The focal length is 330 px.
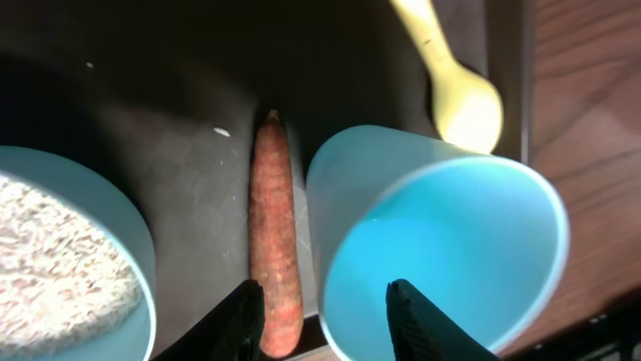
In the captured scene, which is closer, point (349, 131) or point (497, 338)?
point (497, 338)

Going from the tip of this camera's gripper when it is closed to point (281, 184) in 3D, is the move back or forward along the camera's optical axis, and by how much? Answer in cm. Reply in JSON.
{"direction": "forward", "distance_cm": 4.9}

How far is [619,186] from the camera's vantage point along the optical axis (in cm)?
21.0

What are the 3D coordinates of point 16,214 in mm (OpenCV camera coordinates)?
(-125, 14, 131)

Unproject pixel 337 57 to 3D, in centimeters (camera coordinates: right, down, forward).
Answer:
(0.6, -5.4, 14.3)

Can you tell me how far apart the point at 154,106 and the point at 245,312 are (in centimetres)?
9.8

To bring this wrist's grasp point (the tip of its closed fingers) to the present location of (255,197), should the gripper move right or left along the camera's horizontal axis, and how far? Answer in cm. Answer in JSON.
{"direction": "left", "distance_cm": 3.0}

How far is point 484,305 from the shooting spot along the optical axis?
4.48 inches

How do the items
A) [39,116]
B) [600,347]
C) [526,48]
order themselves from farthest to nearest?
1. [600,347]
2. [526,48]
3. [39,116]

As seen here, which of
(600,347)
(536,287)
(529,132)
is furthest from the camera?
(600,347)

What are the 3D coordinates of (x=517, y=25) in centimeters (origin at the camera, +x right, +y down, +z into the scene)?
(8.8, -7.0, 14.6)

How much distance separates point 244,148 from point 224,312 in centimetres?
9.0

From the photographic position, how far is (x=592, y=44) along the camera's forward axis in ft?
0.553

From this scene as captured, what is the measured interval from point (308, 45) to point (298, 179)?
0.201 ft

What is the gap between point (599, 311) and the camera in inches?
10.09

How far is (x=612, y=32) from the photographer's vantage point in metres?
0.168

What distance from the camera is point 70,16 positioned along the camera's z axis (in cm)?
11.8

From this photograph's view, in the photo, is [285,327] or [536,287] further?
[285,327]

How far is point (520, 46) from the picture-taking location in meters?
0.148

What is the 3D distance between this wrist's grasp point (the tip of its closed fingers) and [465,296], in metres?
0.060

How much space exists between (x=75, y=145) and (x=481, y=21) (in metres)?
0.186

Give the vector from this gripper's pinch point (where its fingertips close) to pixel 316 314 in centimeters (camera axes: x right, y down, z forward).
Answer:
(-0.3, 4.6, 10.0)

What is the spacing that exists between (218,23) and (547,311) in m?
0.288

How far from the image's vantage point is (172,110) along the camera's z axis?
0.137 metres

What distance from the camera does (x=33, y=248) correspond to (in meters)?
0.137

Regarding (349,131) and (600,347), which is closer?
(349,131)
